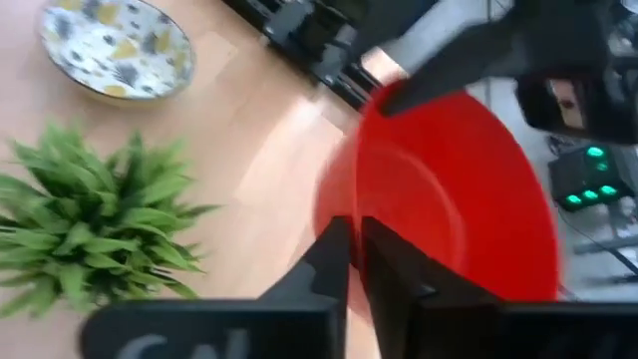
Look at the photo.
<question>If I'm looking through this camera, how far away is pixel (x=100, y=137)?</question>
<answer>31.5cm.</answer>
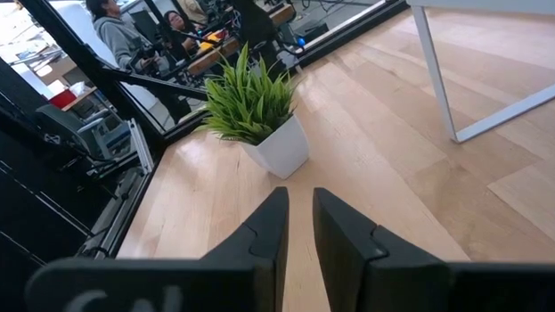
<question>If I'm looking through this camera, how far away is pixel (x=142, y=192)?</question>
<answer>61.2cm.</answer>
